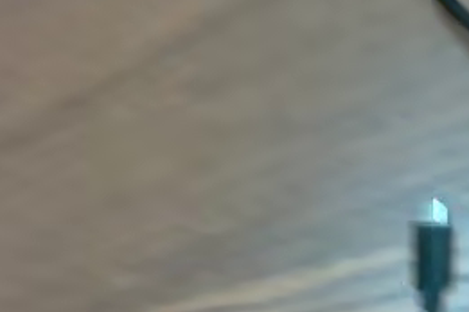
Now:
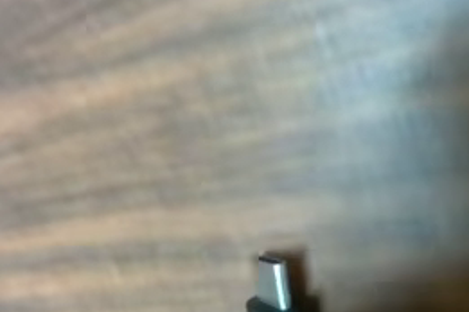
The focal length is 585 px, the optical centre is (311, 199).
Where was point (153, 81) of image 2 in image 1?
out of view
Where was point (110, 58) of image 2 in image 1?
out of view
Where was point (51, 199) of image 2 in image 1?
out of view
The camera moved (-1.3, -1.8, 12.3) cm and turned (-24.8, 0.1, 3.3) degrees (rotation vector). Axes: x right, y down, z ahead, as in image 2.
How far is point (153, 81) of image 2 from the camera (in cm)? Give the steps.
Same point in image 1: out of view, so can't triangulate
Depth by eye ≈ 9.3 cm
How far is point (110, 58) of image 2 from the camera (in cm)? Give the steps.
Same point in image 1: out of view, so can't triangulate
Depth by eye ≈ 9.4 cm
